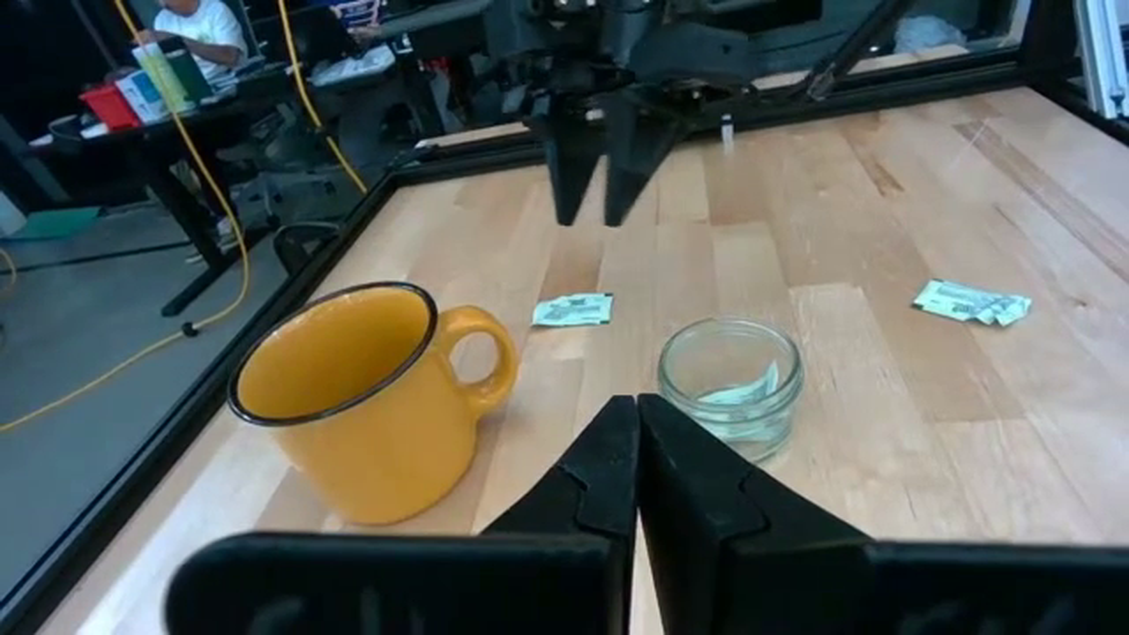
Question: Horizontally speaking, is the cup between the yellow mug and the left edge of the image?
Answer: no

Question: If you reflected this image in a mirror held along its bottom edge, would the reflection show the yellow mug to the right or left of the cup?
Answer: left

